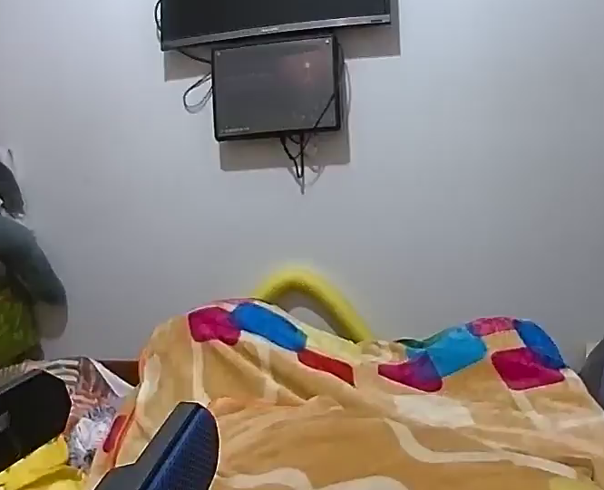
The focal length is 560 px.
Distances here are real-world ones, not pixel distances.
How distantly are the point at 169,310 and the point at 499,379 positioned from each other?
128.1 cm

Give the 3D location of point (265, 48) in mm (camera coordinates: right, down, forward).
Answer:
(-125, -582, 1602)

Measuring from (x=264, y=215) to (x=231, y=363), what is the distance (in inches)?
36.28

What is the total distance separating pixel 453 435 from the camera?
24.47 inches

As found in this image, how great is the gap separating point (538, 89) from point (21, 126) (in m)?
1.80

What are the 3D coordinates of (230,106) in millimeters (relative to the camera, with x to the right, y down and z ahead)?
(-223, -414, 1652)

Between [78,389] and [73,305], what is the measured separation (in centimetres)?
81.7

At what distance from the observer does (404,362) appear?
1.04m

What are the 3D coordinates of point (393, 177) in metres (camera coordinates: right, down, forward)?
(0.273, -0.207, 1.678)

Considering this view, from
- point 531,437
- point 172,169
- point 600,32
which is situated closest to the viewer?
point 531,437

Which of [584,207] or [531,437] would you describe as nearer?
[531,437]

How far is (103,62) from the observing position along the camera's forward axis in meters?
1.79

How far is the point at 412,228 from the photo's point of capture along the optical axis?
1.70m

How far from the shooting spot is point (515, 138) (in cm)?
158.6

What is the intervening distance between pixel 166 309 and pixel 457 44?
1281 millimetres

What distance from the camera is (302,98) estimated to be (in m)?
1.61

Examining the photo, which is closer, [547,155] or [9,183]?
[547,155]

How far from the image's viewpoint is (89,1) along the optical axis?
1.76m

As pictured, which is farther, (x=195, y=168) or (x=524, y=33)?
(x=195, y=168)

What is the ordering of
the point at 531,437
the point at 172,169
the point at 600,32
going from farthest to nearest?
1. the point at 172,169
2. the point at 600,32
3. the point at 531,437

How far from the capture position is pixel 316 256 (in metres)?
1.77

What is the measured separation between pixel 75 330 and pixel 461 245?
4.667 feet

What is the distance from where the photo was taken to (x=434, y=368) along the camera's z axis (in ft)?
3.22
